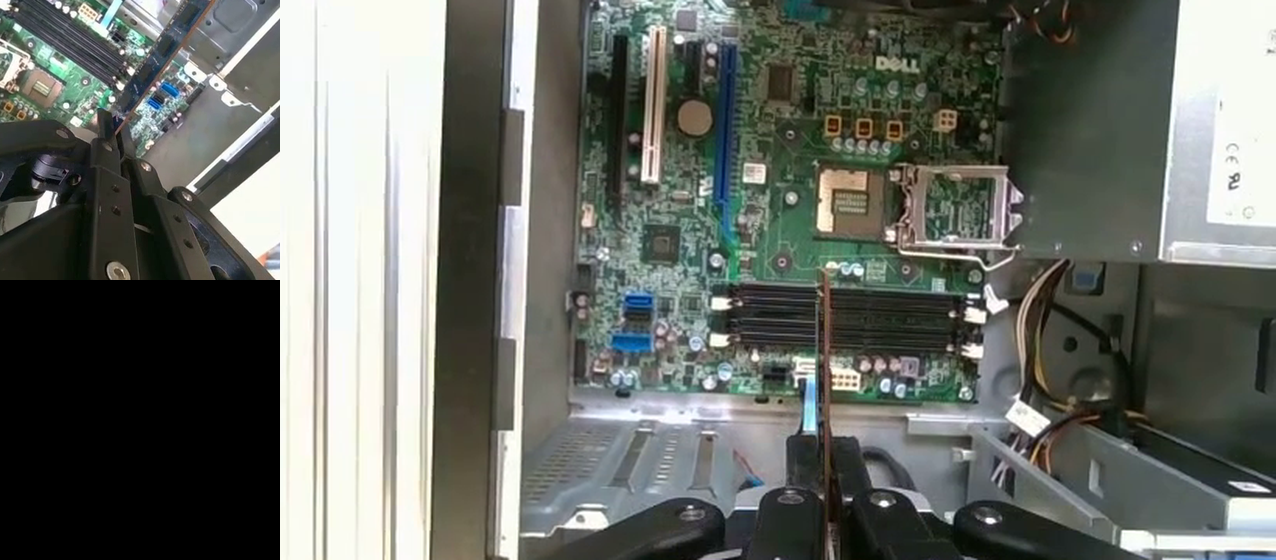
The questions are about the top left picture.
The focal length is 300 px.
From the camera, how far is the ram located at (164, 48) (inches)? ~5.6 in
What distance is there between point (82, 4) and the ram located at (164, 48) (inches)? ~7.8 in
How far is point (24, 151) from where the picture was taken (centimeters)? ~9.0 cm
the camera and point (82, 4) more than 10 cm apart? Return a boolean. true
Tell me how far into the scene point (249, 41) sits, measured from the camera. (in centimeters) ~20.7 cm
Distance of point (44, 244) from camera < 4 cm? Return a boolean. false
